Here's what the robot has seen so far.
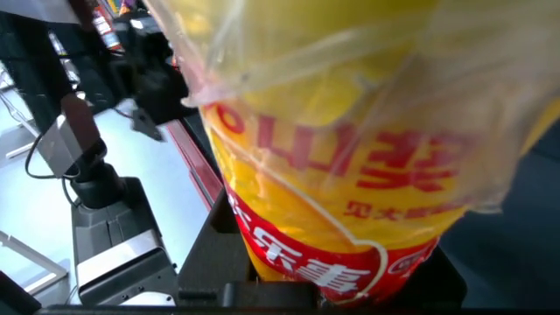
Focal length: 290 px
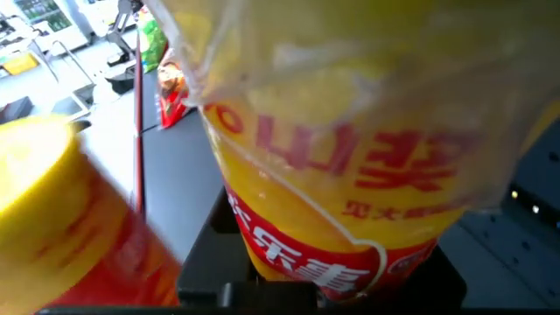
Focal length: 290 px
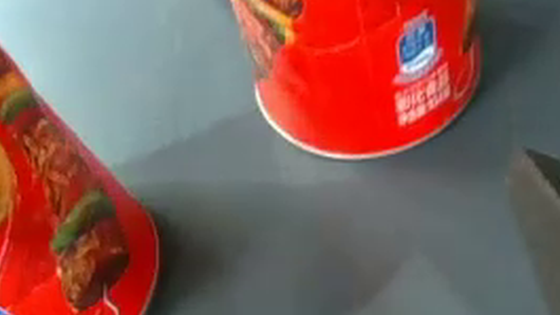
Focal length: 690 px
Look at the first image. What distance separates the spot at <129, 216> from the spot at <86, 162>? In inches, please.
It comes to 5.3 inches.

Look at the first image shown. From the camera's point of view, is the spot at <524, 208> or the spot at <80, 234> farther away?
The spot at <80, 234>, it's more distant.

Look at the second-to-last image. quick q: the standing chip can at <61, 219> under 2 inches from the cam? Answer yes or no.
no

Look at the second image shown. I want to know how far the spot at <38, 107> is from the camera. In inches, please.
Depth: 116.8 inches.

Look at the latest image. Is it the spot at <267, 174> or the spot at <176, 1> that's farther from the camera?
The spot at <176, 1>, I'd say.

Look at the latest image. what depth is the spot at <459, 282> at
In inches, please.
Maybe 7.2 inches.

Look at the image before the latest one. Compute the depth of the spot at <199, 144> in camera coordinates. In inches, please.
Somewhere near 17.1 inches.

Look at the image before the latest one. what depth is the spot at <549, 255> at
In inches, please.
About 7.1 inches.

